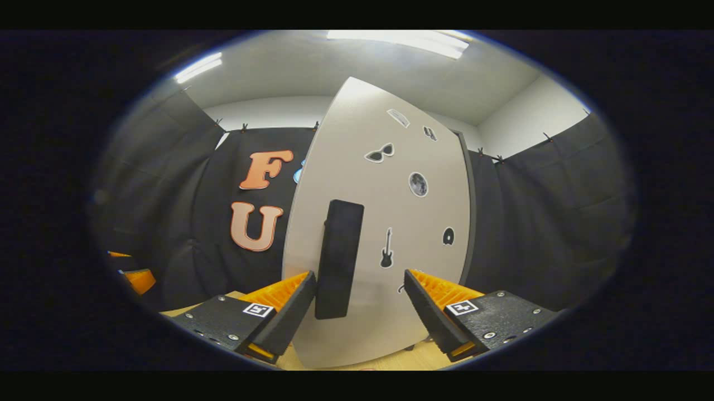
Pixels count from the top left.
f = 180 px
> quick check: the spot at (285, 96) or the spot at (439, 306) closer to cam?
Should be the spot at (439, 306).
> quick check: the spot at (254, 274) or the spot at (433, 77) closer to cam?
Should be the spot at (254, 274).
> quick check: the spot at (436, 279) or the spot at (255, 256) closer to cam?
Should be the spot at (436, 279).
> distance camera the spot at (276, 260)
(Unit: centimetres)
It's about 77.6 cm away.
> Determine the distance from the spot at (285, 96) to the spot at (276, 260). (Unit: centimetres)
219.4 cm
